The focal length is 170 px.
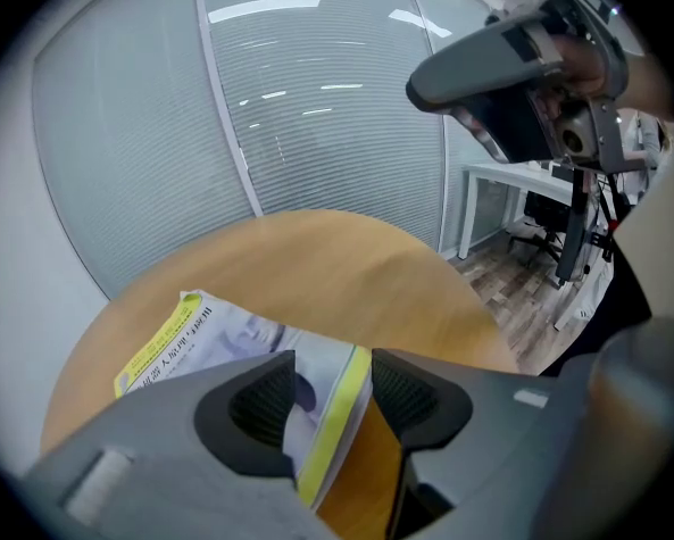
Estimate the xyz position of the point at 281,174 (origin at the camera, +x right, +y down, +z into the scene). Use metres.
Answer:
(-0.234, -0.402, 0.648)

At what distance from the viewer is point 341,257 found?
249mm

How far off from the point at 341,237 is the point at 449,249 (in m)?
1.384

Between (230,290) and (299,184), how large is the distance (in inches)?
24.18

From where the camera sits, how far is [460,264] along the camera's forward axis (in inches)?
50.96

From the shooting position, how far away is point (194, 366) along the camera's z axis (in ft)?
0.424

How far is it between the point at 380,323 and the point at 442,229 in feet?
4.236

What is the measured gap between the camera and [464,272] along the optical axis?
3.986 ft

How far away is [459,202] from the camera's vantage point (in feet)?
3.612

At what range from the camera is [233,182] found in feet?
1.956

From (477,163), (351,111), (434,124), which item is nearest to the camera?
(351,111)

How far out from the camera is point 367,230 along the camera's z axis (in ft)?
1.013

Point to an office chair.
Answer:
[544, 218]

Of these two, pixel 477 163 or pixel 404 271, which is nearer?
pixel 404 271

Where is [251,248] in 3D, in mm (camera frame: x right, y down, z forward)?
(-183, -46, 346)

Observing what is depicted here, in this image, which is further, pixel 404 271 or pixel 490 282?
pixel 490 282

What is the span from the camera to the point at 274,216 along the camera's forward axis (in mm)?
527

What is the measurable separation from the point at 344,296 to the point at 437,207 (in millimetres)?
1173
